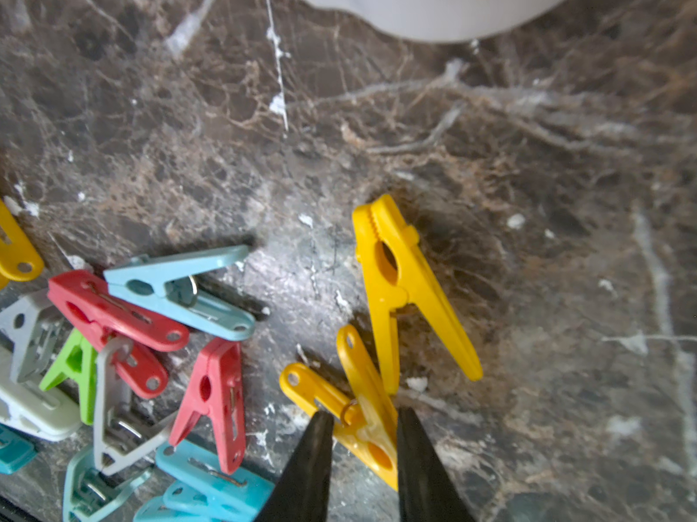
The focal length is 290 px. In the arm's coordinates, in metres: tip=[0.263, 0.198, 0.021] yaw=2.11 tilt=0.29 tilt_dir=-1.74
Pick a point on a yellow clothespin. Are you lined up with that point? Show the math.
Yellow clothespin: pixel (367, 434)
Spot straight below the gripper: (364, 425)
Error right in the image ≈ 0.001 m
Error up in the image ≈ -0.003 m
Image right, in the arm's axes = (cos(yaw), sin(yaw)) = (cos(2.11), sin(2.11)) = (-0.513, 0.858)
Image up, in the arm's axes = (-sin(yaw), cos(yaw)) = (-0.858, -0.513)
Move = error right × image right + error up × image up = 0.001 × (-0.513, 0.858) + (-0.003) × (-0.858, -0.513) = (0.002, 0.002) m
New position = tip + move = (0.263, 0.198) + (0.002, 0.002) = (0.265, 0.200) m
Length of the move = √(0.002² + 0.002²) = 0.003 m
Lined up (within 0.02 m)? 0.003 < 0.02, so yes
